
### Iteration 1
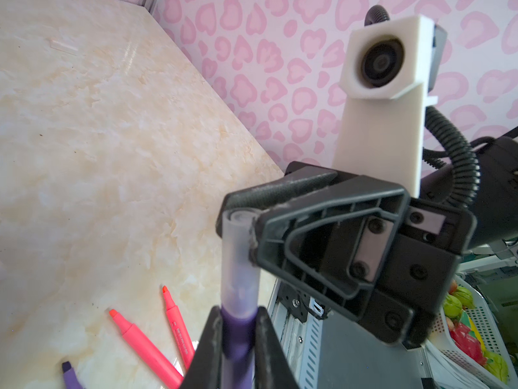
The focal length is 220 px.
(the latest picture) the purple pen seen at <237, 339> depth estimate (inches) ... 3.2
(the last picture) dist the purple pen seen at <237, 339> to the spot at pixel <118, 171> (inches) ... 12.1

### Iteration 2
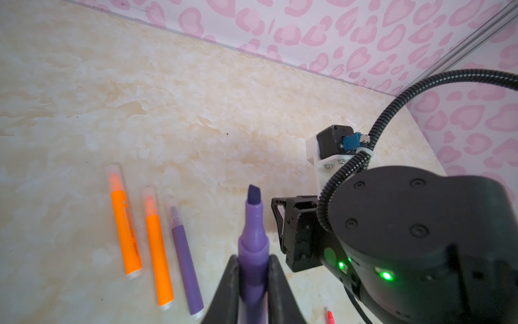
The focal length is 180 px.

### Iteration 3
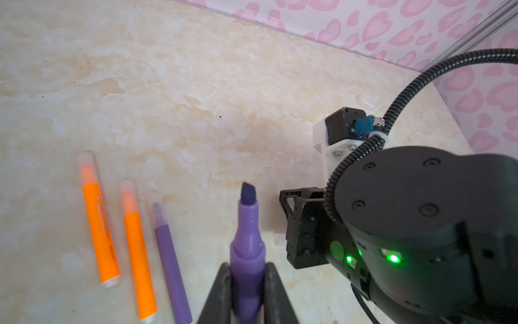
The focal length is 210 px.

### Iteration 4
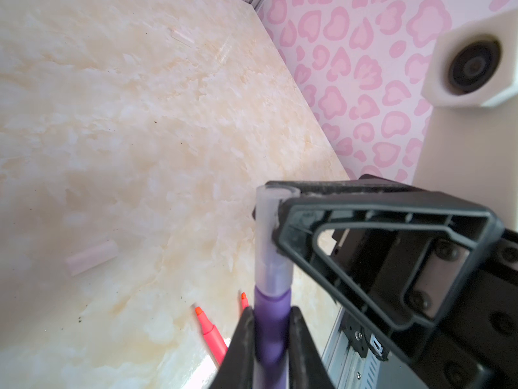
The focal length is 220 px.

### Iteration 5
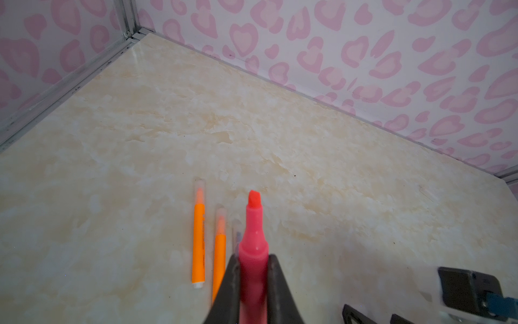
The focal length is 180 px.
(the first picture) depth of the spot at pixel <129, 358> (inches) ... 8.3
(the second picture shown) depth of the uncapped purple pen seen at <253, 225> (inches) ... 3.0
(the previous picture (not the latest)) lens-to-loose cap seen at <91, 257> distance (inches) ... 8.1
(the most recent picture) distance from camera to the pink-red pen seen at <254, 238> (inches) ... 3.1
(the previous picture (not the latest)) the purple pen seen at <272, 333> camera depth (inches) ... 3.2
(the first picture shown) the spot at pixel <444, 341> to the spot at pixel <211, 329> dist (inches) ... 37.2
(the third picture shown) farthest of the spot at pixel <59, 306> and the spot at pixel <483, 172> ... spot at pixel <59, 306>
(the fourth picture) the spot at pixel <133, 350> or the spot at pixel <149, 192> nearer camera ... spot at pixel <133, 350>
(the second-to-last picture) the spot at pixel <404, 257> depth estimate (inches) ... 3.6
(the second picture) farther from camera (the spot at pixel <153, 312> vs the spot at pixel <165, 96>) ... spot at pixel <165, 96>
